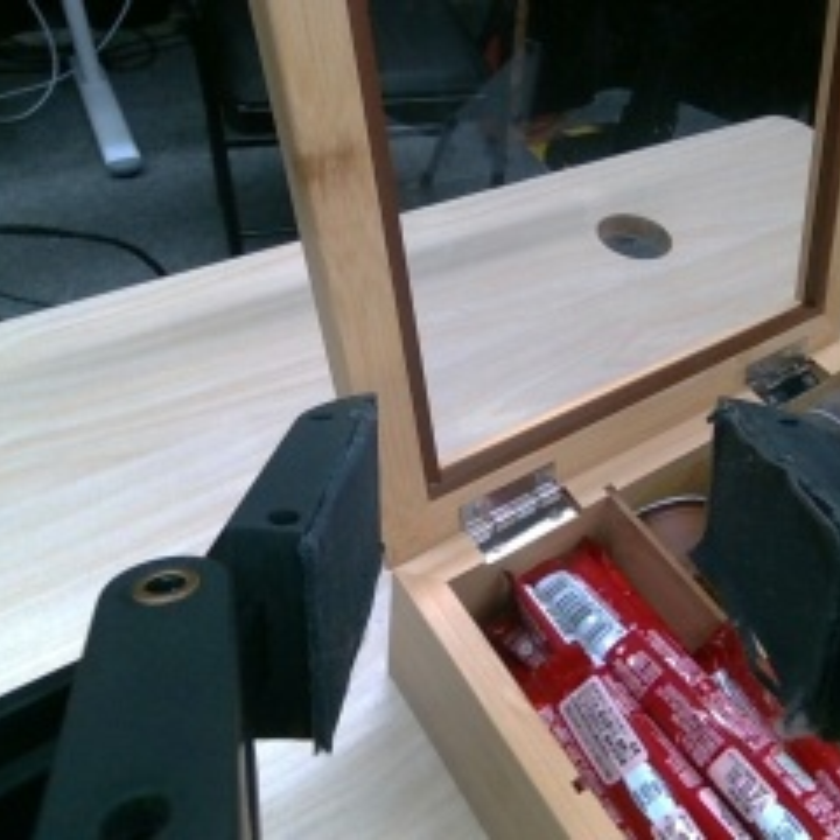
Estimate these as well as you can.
Q: From this vantage point, how far off is the lid?
A: About 24.1 cm from the camera.
Q: Can you estimate how wide the hinge at 512,516 actually is?
A: About 1.8 cm, judging by the image.
Q: Say how far the lid at 547,313 is from the hinge at 512,516.
A: Estimated: 6.7 cm.
